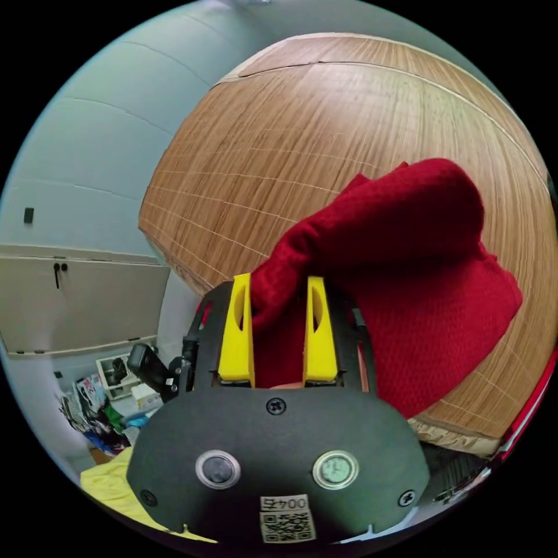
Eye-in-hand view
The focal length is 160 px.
<question>depth from camera for the spot at pixel x=292, y=143
Give it in m. Round it. Answer in a sentence.</question>
<answer>Its depth is about 0.27m.</answer>
<question>Is distance camera to the spot at pixel x=191, y=186 smaller than 0.2m? (yes/no)</question>
<answer>No.</answer>
<question>Distance from the spot at pixel x=292, y=143 to the spot at pixel x=207, y=359, in m? Round it. Tell me briefly.</question>
<answer>Just about 0.39m.</answer>
